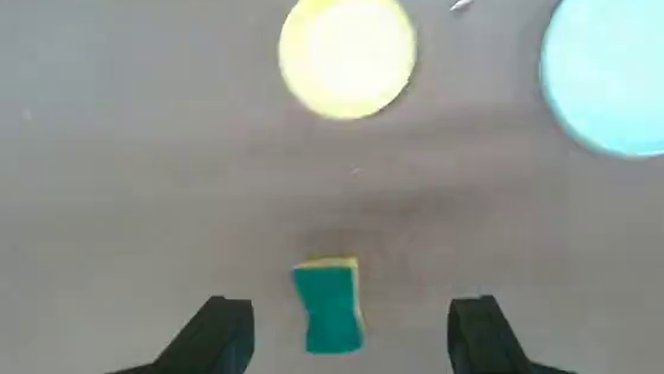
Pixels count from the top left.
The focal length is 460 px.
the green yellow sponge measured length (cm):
10
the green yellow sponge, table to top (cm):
3
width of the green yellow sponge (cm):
6
